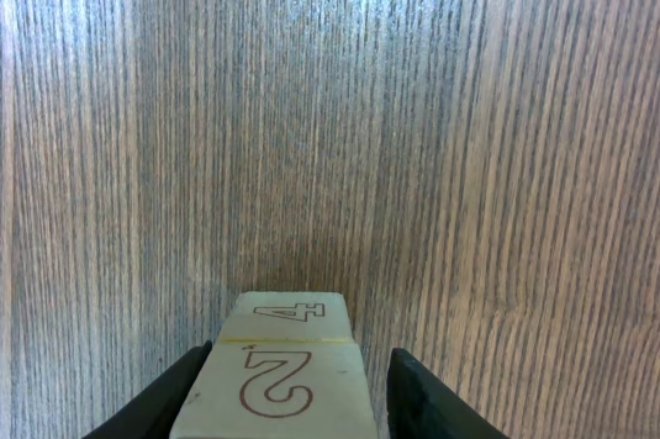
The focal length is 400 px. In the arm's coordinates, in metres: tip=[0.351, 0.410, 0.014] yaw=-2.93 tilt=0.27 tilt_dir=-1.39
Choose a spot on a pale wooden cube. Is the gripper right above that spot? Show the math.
Pale wooden cube: pixel (276, 392)
Spot straight below the gripper: (298, 328)
Gap right in the image ≈ -0.004 m
Gap up in the image ≈ 0.012 m (measured parallel to the ground, though from here the point appears below the landing spot)
Image right, in the arm's axes = (cos(yaw), sin(yaw)) = (cos(-2.93), sin(-2.93)) = (-0.978, -0.210)
Image up, in the arm's axes = (-sin(yaw), cos(yaw)) = (0.210, -0.978)
Move = gap right × image right + gap up × image up = -0.004 × (-0.978, -0.210) + 0.012 × (0.210, -0.978) = (0.006, -0.011) m
Target = tip + move = (0.351, 0.410) + (0.006, -0.011) = (0.357, 0.399) m
Length of the move = √(0.006² + (-0.011)²) = 0.013 m
Lined up (within 0.02 m)? 0.013 < 0.02, so yes
